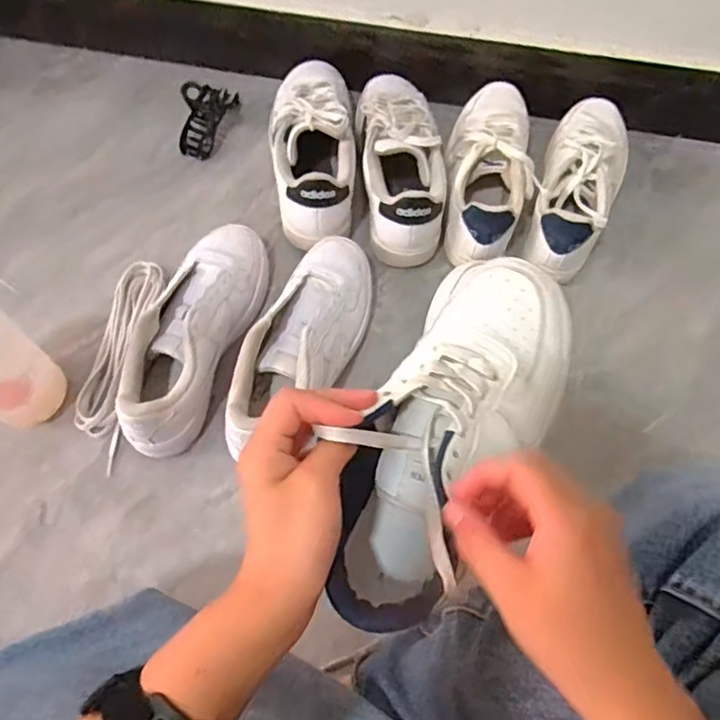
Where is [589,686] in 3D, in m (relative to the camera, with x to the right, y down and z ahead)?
(0.100, 0.142, 0.265)

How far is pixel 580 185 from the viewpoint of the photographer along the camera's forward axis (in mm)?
646

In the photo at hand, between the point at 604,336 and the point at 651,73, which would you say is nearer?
the point at 604,336

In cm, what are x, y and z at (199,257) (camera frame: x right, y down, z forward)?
(-16.5, -10.6, 62.6)

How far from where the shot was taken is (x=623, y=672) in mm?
262

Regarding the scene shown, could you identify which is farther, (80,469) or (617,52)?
(617,52)

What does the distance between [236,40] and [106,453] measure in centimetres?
60.3

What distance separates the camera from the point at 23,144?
77.8 centimetres

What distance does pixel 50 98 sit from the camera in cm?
80.6

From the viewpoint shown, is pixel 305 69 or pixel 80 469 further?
pixel 305 69

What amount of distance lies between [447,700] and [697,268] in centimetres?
55.5

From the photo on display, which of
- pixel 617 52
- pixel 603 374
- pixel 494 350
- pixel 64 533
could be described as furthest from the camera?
pixel 617 52

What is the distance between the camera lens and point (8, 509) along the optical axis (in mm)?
577

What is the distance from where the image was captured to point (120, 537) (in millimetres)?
564

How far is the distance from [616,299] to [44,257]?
25.68 inches

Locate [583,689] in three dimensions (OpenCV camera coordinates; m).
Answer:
(0.097, 0.144, 0.265)

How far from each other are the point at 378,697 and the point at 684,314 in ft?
1.679

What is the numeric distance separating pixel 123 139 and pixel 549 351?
0.638 meters

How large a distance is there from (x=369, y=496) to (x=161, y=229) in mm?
468

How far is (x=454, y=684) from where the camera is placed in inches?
15.26

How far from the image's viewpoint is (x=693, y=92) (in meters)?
0.728

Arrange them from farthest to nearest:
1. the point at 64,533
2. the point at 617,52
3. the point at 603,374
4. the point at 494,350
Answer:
the point at 617,52 → the point at 603,374 → the point at 64,533 → the point at 494,350

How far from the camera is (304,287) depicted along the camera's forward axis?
605 millimetres
